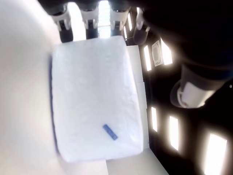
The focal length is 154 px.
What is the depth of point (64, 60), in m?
0.117
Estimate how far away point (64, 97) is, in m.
0.111
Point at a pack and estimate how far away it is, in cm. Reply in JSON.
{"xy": [96, 98], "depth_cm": 11.1}
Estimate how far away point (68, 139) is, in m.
0.104
